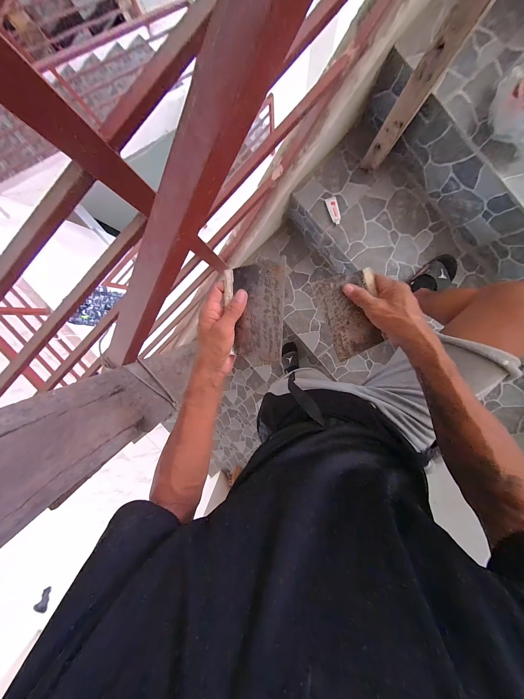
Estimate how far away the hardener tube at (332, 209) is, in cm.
83.2
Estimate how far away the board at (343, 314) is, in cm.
37.7
